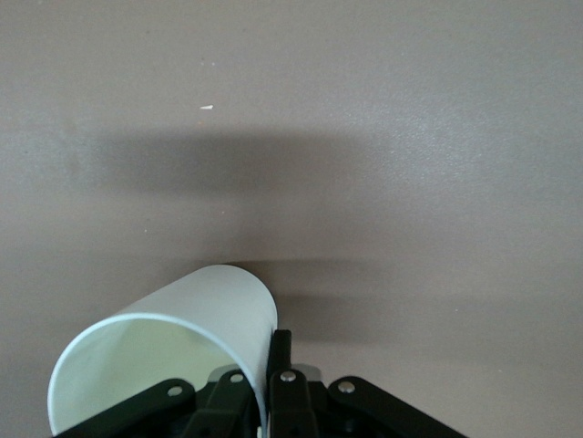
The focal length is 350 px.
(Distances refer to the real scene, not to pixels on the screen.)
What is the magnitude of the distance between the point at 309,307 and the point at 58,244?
0.143 meters

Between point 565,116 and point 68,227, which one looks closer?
point 565,116

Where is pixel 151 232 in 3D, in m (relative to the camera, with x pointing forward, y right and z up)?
(0.188, -0.076, -0.006)

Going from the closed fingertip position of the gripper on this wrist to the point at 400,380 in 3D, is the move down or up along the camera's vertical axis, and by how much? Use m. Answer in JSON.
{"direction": "down", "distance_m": 0.027}

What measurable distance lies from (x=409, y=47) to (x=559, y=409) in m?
0.200

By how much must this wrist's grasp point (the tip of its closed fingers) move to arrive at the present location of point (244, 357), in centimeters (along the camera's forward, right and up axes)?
(-5.0, -0.5, 1.6)

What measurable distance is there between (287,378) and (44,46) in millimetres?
196

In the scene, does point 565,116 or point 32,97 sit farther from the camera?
point 32,97

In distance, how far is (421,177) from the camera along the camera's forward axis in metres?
0.171

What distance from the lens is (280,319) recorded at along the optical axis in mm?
190

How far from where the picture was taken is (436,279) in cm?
17.9

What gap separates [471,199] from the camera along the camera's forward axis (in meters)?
0.170

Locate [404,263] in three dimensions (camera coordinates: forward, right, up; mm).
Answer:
(179, 56, -22)

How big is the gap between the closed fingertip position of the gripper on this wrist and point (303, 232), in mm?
59

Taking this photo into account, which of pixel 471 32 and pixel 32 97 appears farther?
pixel 32 97

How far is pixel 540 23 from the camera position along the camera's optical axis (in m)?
0.155

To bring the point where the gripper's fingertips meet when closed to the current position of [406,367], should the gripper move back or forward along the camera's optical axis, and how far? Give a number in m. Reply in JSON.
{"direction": "forward", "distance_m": 0.024}

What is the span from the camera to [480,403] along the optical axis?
18.8cm

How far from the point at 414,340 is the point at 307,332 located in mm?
57

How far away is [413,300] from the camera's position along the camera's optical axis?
0.596 feet

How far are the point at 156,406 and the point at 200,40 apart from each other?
0.513 feet

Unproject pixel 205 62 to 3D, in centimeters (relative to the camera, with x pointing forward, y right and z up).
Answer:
(17.1, -4.3, 7.7)

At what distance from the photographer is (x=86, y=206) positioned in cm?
18.9

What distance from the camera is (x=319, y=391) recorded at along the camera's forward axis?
117mm

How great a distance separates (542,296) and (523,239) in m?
0.031
